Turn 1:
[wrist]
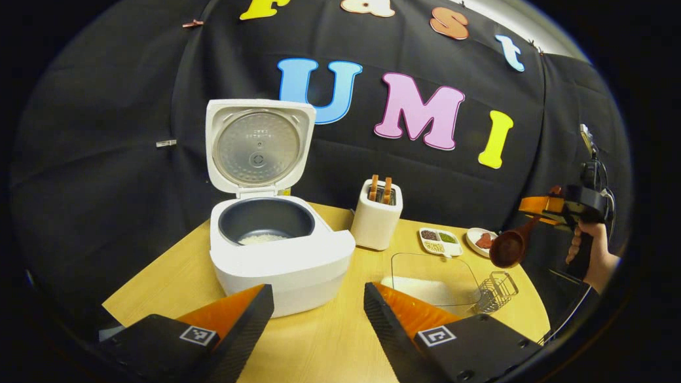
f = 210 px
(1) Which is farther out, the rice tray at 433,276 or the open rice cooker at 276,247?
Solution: rice tray
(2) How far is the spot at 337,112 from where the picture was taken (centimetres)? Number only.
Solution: 76.0
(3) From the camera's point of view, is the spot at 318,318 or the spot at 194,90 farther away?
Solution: spot at 194,90
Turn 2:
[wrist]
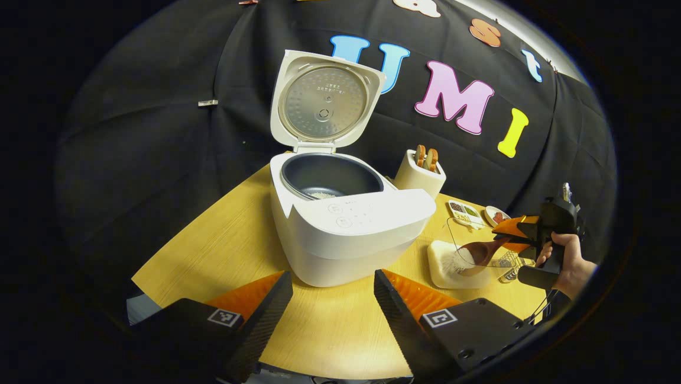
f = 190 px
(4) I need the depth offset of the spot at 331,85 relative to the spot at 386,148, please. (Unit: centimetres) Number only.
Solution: -43.8
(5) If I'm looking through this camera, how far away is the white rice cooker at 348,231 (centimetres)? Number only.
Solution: 20.1
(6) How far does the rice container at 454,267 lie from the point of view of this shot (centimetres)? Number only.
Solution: 34.6
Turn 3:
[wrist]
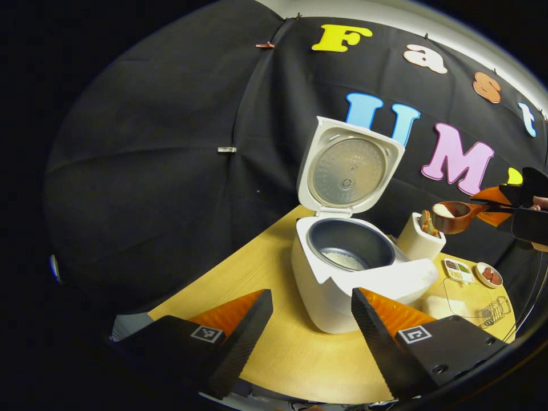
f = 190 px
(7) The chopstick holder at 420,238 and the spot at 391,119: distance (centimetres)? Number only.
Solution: 57.9
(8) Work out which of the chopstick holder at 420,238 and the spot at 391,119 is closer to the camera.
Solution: chopstick holder at 420,238
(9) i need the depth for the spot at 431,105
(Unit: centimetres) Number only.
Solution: 45.1
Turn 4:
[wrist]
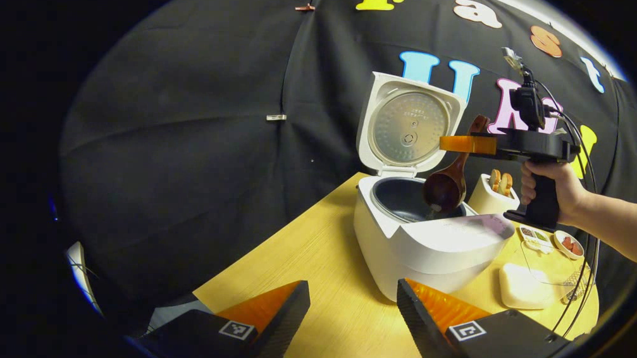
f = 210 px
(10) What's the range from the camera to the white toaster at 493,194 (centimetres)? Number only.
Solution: 40.4
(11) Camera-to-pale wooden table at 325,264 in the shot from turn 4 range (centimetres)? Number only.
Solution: 38.6
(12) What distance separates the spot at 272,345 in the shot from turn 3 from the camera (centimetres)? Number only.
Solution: 24.9
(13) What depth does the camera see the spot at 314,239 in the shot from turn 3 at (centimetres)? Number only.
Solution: 41.8
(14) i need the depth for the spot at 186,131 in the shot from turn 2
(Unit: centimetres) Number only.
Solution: 57.1
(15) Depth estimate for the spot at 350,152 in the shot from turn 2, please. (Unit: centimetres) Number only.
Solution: 81.8
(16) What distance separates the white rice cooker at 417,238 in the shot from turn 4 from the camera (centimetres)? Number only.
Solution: 21.1
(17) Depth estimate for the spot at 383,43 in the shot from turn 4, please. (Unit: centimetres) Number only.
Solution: 67.4
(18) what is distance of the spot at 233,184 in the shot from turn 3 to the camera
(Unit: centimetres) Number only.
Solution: 95.5
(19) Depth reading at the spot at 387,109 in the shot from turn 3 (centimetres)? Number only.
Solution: 57.7
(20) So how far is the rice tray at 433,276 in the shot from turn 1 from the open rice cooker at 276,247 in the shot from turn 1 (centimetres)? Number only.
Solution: 46.4
